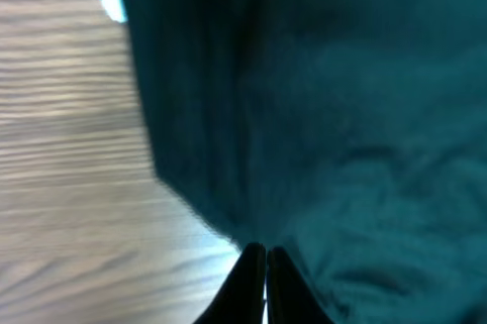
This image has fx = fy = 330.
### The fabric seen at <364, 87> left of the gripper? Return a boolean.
False

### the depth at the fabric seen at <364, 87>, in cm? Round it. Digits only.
15

